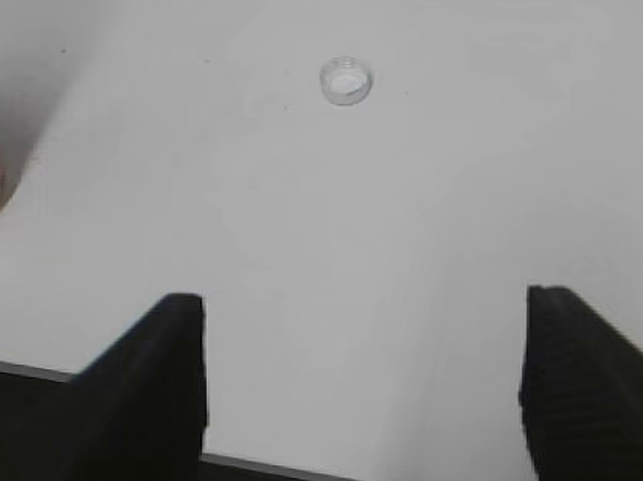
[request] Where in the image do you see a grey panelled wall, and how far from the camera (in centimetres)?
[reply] I don't see a grey panelled wall.
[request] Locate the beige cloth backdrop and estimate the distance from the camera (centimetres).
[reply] The camera can't see the beige cloth backdrop from here.
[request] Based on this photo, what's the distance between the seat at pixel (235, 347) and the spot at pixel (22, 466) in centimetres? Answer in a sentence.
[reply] I can't see the seat here.
